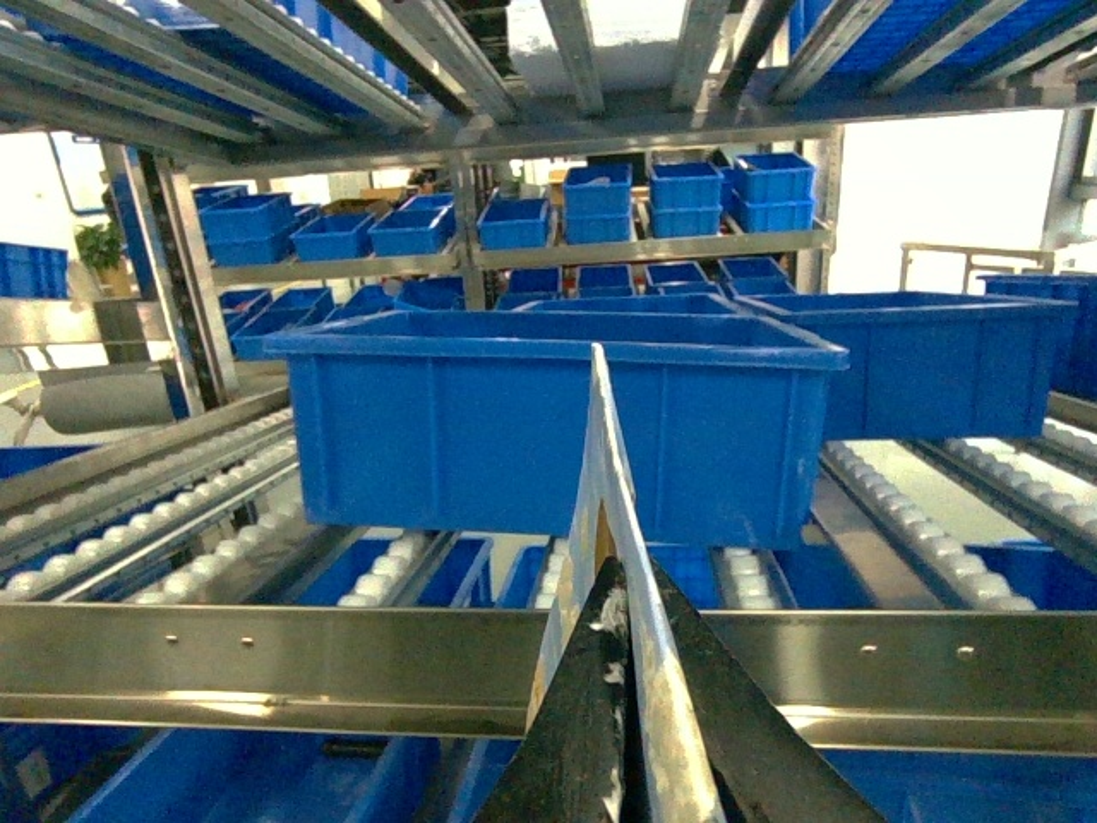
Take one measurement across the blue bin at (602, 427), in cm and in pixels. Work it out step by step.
True span ≈ 44.7 cm
Edges: (297, 421), (820, 432)
Apparent span = √((820 - 297)² + (432 - 421)²) = 523 px
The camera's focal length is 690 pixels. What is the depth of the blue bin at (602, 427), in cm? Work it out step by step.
Depth = focal length · true span / apparent span = 690 · 44.7 / 523 = 59.0 cm
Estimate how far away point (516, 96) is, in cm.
110.4
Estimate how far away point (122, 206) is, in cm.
114.0
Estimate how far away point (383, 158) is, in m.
1.242
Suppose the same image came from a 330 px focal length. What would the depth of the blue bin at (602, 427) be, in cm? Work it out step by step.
Depth = focal length · true span / apparent span = 330 · 44.7 / 523 = 28.2 cm
